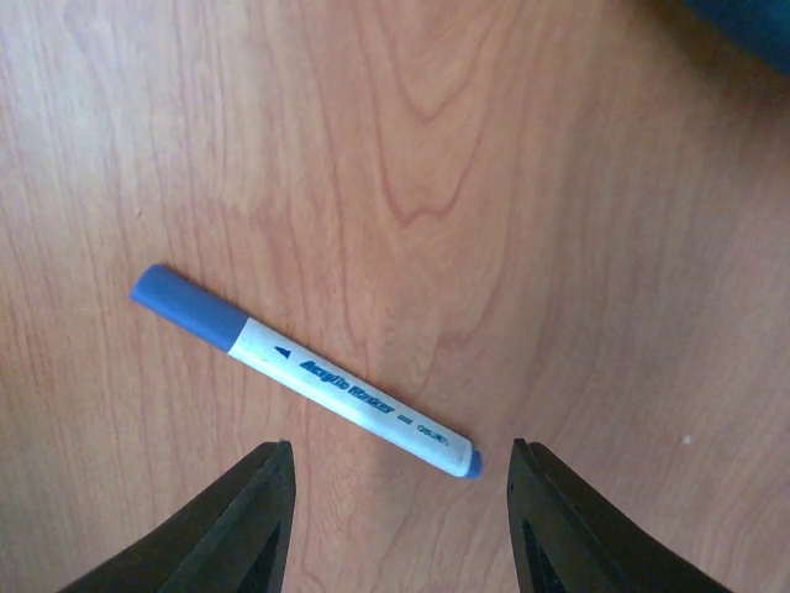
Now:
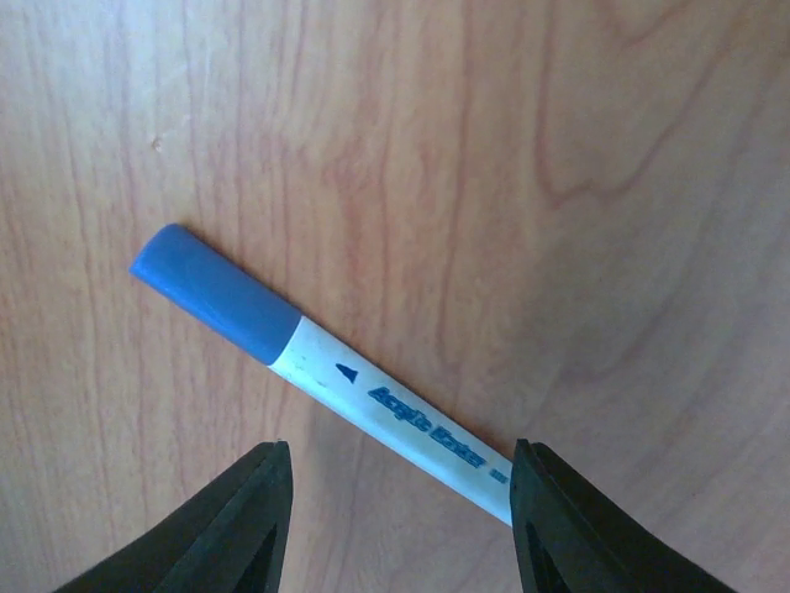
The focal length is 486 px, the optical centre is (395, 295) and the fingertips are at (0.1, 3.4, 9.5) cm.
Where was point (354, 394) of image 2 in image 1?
[289, 366]
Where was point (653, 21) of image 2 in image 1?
[439, 106]
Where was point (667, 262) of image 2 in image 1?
[491, 252]
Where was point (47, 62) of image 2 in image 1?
[68, 173]
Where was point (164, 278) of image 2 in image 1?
[153, 299]
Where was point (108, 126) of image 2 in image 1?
[108, 207]
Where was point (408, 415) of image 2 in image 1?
[330, 378]
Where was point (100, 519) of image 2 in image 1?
[117, 497]
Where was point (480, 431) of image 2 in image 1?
[392, 390]
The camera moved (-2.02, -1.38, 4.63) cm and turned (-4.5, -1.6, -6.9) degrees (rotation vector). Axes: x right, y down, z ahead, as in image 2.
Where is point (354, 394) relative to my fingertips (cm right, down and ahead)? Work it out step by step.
In image 1: (289, 366)
Lens distortion: small
Corrected for the turn = (289, 366) rotated by (4.5, 1.6, 6.9) degrees = (298, 315)
Shift in y = 315 − 394 = -79 px
Pixels from centre = 315 − 295 = 20 px
Depth = (focal length × move down − pixels from centre × move ahead) / shift = (486 × (-1.38) − 20 × 4.63) / (-79) = (-670.68 − 92.6) / (-79) = -763.28 / (-79) = 9.7 cm
Right of the camera = (x − centre x) × depth / focal length = (354 − 395) × 9.7 / 486 = -0.8 cm
Down from the camera = (y − centre y) × depth / focal length = (394 − 295) × 9.7 / 486 = 2.0 cm
From the fingertips = (right, down, depth) − fingertips = (-0.8, 2.0, 9.7) − (0.1, 3.4, 9.5) = (-0.9, -1.4, 0.2) cm
If I closed now, would that point be between the fingertips? maybe
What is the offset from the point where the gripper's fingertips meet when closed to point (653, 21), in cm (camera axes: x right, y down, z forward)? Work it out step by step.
In image 1: (439, 106)
Lens distortion: small
Corrected for the turn = (439, 106) rotated by (4.5, 1.6, 6.9) degrees = (480, 68)
Shift in x = 480 − 653 = -173 px
Pixels from centre = 480 − 395 = 85 px
Depth = (focal length × move right − pixels from centre × move ahead) / shift = (486 × (-2.02) − 85 × 4.63) / (-173) = (-981.72 − 393.55) / (-173) = -1375.27 / (-173) = 7.9 cm
Right of the camera = (x − centre x) × depth / focal length = (653 − 395) × 7.9 / 486 = 4.2 cm
Down from the camera = (y − centre y) × depth / focal length = (21 − 295) × 7.9 / 486 = -4.5 cm
From the fingertips = (right, down, depth) − fingertips = (4.2, -4.5, 7.9) − (0.1, 3.4, 9.5) = (4.1, -7.9, -1.6) cm
If I closed now, would that point be between the fingertips? no
